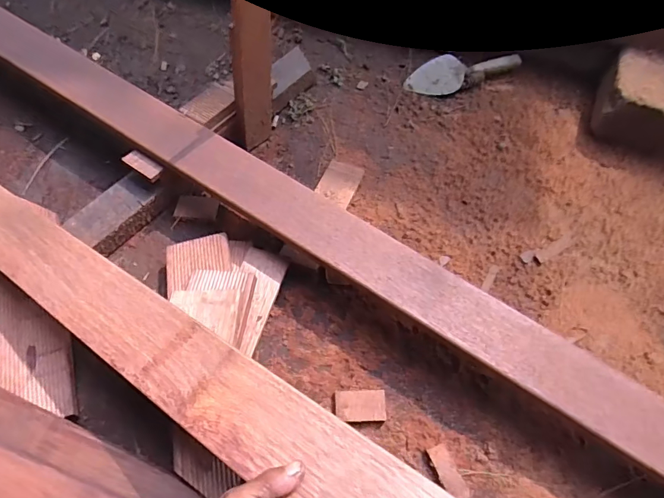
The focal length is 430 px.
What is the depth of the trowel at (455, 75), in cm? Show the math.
Edge pixels: (412, 92), (516, 54)
Real size ~ 23.6 cm
Size in pixels = sqrt((516 - 412)**2 + (92 - 54)**2) = 111 px
Distance from the camera = focal length * real size / size in pixels = 430 * 23.6 / 111 = 91.4 cm
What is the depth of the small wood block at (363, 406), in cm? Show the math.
Edge pixels: (334, 407), (386, 405)
Real size ~ 6.7 cm
Size in pixels = sqrt((386 - 334)**2 + (407 - 405)**2) = 52 px
Distance from the camera = focal length * real size / size in pixels = 430 * 6.7 / 52 = 55.4 cm
